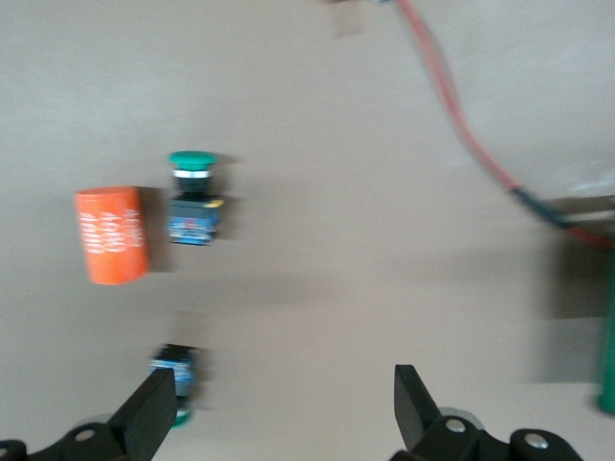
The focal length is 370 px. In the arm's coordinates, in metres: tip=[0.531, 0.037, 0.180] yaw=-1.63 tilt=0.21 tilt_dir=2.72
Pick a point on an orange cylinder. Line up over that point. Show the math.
Orange cylinder: at (110, 218)
Going straight down, the gripper lands at: (314, 244)
Offset right in the image ~ -0.168 m
Offset up in the image ~ 0.035 m
Image right, in the arm's axes = (cos(yaw), sin(yaw)) = (cos(-1.63), sin(-1.63)) = (-0.059, -0.998)
Image up, in the arm's axes = (-sin(yaw), cos(yaw)) = (0.998, -0.059)
Move = offset right * image right + offset up * image up = -0.168 * (-0.059, -0.998) + 0.035 * (0.998, -0.059) = (0.045, 0.166) m
Goal = tip + move = (0.531, 0.037) + (0.045, 0.166) = (0.576, 0.203) m
Length of the move = sqrt(0.045**2 + 0.166**2) = 0.172 m
Lined up to begin with (within 0.02 m)? 0.172 >= 0.02, so no
